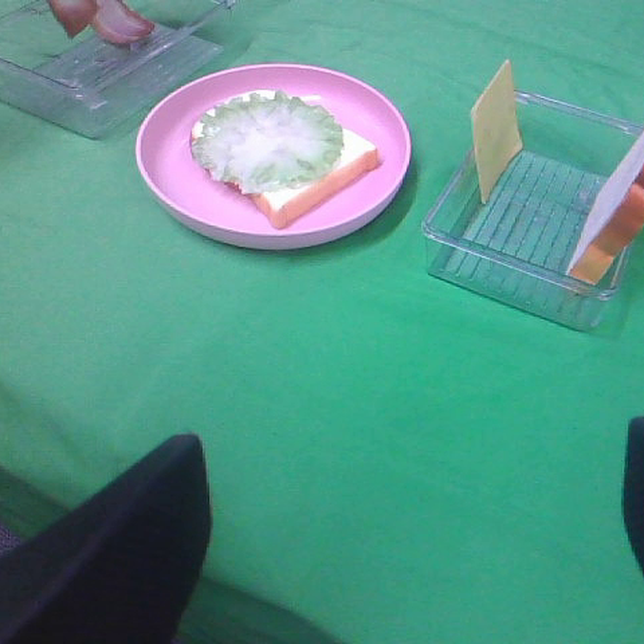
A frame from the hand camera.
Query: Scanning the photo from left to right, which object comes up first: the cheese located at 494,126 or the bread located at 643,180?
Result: The cheese.
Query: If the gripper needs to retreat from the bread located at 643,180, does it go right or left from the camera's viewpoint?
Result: Left.
